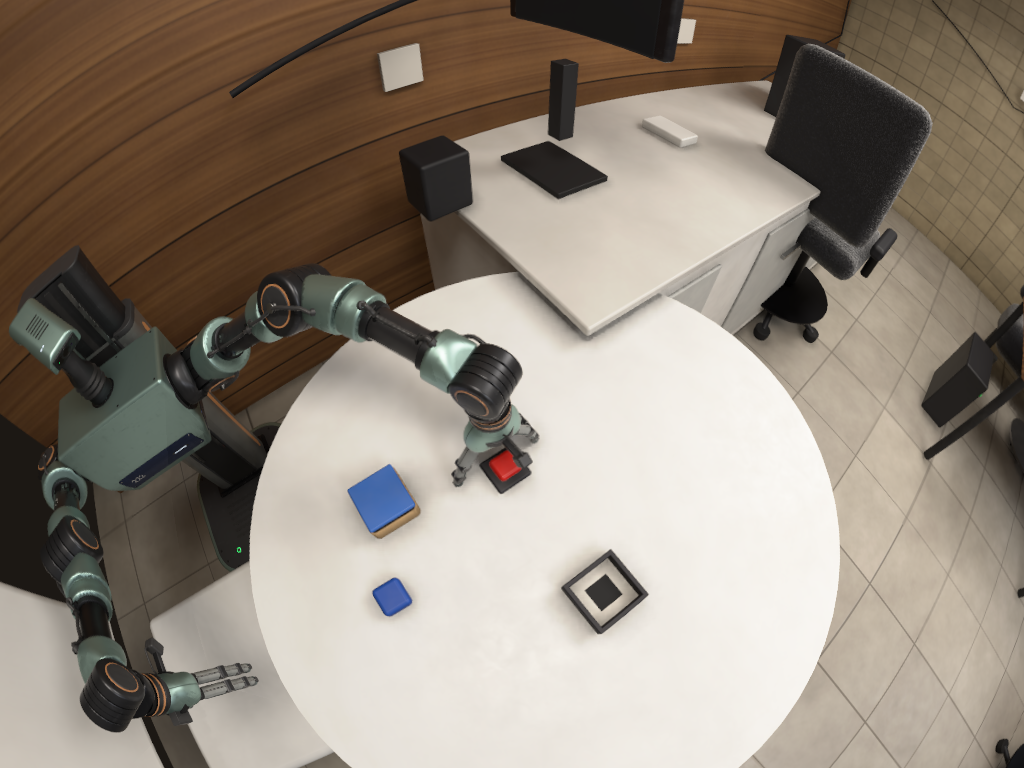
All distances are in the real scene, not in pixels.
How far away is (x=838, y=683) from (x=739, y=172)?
72.21 inches

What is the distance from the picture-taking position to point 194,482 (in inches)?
58.00

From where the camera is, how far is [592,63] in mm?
1429

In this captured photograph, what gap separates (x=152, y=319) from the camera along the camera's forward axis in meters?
1.107

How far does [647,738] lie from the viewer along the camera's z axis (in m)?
0.490

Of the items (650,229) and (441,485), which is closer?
(441,485)

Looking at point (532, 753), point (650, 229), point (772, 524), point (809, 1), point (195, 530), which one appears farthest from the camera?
point (809, 1)

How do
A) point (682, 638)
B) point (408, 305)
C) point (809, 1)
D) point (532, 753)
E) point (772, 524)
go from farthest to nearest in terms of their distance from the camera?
point (809, 1) > point (408, 305) > point (772, 524) > point (682, 638) > point (532, 753)

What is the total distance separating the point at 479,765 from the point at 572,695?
17.9 cm

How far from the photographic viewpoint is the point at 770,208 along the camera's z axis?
3.562ft

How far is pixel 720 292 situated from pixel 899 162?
781 millimetres

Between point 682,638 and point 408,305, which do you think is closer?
point 682,638

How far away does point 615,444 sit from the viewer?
2.485 feet

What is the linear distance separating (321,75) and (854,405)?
2448mm

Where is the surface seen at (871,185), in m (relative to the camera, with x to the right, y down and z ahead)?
(1.168, -0.645, 0.995)

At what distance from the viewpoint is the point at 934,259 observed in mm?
2320

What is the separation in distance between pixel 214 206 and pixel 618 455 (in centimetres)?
127.6

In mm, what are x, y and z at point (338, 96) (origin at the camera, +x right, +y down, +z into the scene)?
(-505, -838, 1029)

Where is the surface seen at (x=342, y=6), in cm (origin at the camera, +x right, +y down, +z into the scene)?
(-45.6, -101.5, 81.7)

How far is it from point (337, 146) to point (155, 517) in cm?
163.2

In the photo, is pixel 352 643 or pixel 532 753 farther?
pixel 352 643

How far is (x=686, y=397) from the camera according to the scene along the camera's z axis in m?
0.806

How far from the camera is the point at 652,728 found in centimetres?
49.9
